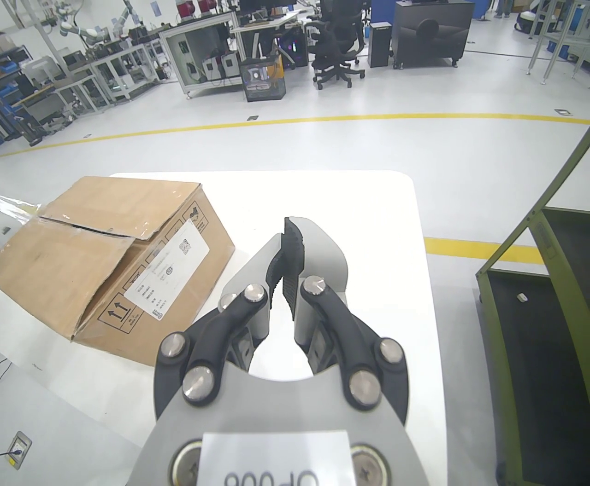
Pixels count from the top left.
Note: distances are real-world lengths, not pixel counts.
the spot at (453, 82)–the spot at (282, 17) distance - 212.1 centimeters.
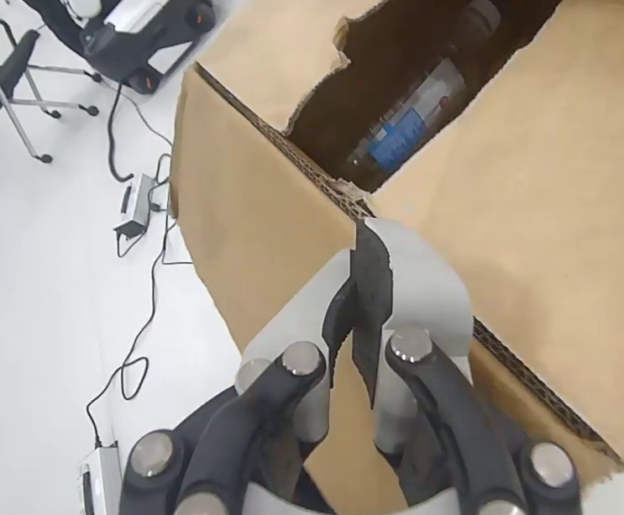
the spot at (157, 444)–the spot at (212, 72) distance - 22.2 centimeters.
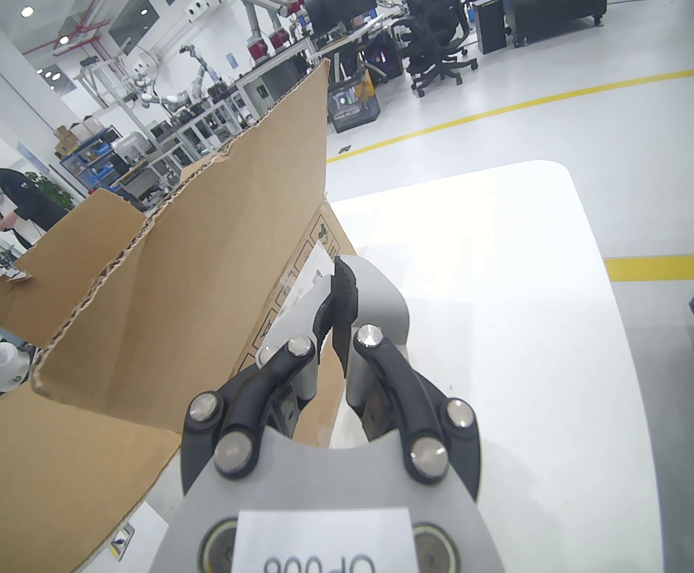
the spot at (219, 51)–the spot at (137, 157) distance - 221.2 centimeters.
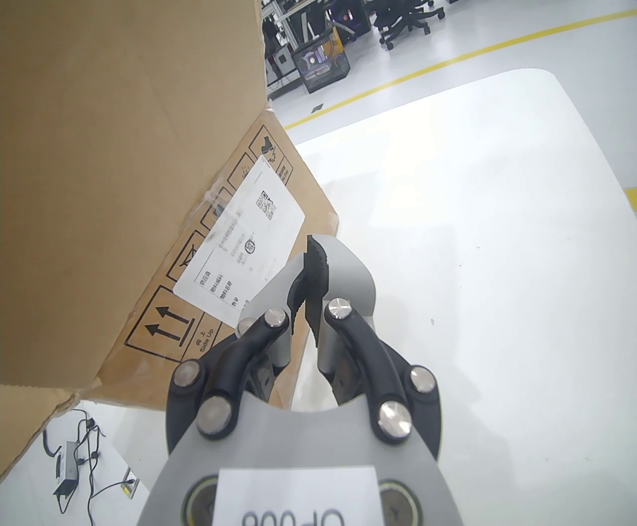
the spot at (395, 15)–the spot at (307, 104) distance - 136.9 centimeters.
